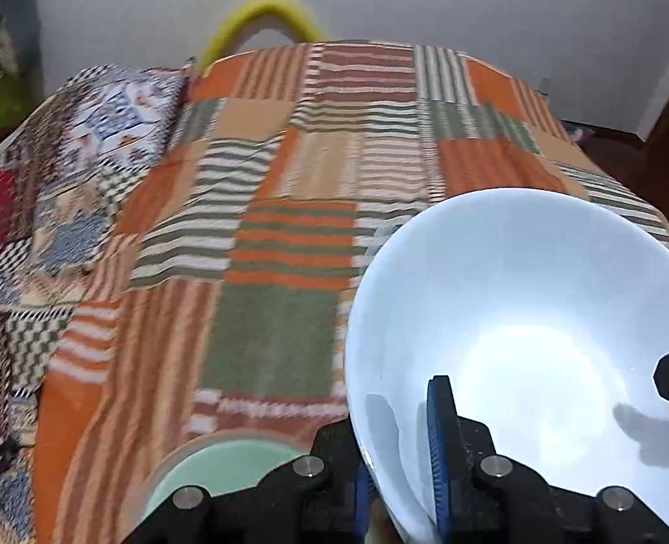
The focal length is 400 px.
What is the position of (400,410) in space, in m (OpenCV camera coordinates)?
(0.018, 0.039, 0.107)

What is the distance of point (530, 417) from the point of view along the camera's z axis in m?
0.126

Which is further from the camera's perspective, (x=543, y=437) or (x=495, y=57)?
(x=495, y=57)

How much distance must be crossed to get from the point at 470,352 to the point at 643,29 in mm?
2237

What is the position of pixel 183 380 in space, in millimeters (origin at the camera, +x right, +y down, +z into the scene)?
(-124, 84, 295)

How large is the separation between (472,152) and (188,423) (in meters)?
0.463

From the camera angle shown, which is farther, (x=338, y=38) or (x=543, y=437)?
(x=338, y=38)

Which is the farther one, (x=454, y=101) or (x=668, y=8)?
(x=668, y=8)

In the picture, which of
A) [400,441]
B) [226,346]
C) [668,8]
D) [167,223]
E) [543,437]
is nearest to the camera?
[400,441]

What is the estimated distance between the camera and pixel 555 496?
6.0 cm

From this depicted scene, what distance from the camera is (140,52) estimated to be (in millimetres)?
1200

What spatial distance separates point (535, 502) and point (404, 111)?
0.621 metres

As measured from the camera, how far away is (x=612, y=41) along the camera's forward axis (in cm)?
135.1

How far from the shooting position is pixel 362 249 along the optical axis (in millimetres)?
375

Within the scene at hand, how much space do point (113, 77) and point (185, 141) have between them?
0.891 feet

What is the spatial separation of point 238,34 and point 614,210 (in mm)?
1335

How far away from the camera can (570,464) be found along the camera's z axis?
115 millimetres

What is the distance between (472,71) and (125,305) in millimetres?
711

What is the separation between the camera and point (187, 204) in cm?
48.3

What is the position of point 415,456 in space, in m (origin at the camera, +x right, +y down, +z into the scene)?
(0.022, 0.053, 0.105)

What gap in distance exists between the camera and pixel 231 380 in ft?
0.970

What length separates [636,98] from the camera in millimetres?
1626

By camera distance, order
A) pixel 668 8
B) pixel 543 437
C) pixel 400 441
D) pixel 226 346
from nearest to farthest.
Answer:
pixel 400 441
pixel 543 437
pixel 226 346
pixel 668 8
